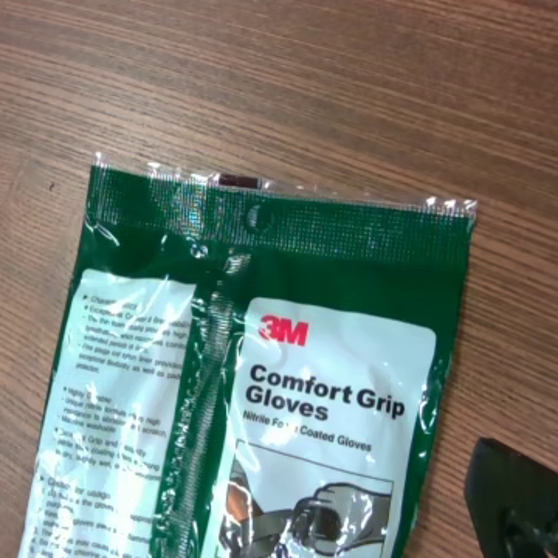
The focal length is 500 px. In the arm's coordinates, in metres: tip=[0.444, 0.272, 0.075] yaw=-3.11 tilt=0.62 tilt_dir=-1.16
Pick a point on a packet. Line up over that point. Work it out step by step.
Packet: at (258, 330)
Where the gripper would land: (279, 417)
Error right in the image ≈ -0.007 m
Error up in the image ≈ 0.028 m
Image right, in the arm's axes = (cos(yaw), sin(yaw)) = (cos(-3.11), sin(-3.11)) = (-1.000, -0.032)
Image up, in the arm's axes = (-sin(yaw), cos(yaw)) = (0.032, -1.000)
Move = error right · image right + error up · image up = -0.007 · (-1.000, -0.032) + 0.028 · (0.032, -1.000) = (0.008, -0.028) m
Target = tip + move = (0.444, 0.272) + (0.008, -0.028) = (0.452, 0.244) m
Distance to move = √(0.008² + (-0.028)²) = 0.029 m
Lined up already (within 0.02 m)? 0.029 ≥ 0.02, so no
